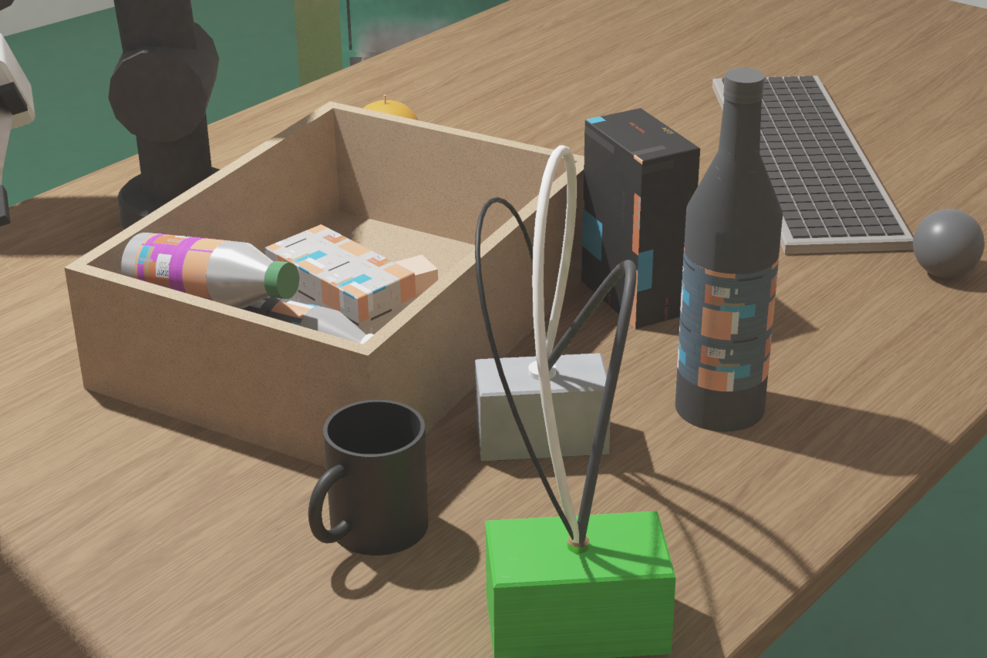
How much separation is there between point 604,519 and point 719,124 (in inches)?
34.18

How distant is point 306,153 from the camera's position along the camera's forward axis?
1624mm

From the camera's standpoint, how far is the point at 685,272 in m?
1.312

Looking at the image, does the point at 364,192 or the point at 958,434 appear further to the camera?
the point at 364,192

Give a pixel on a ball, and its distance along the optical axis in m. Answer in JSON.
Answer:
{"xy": [948, 243], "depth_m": 1.537}

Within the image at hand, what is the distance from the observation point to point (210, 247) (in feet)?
4.406

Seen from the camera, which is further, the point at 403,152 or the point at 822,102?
the point at 822,102

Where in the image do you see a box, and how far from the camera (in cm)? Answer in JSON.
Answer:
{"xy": [637, 209], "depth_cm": 144.2}

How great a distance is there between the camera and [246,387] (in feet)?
4.329

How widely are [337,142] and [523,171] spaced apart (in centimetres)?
21.5

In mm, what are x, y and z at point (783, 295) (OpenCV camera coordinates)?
(276, -32, 1553)

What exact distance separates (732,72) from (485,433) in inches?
13.51

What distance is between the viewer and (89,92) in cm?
430.8

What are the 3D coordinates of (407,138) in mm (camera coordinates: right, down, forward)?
(-85, -190, 1619)

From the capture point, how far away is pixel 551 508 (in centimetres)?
126.7

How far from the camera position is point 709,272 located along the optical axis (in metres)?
1.286

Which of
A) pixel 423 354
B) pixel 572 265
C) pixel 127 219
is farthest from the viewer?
pixel 127 219

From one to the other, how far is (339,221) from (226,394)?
0.393 m

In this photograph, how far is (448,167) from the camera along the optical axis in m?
1.611
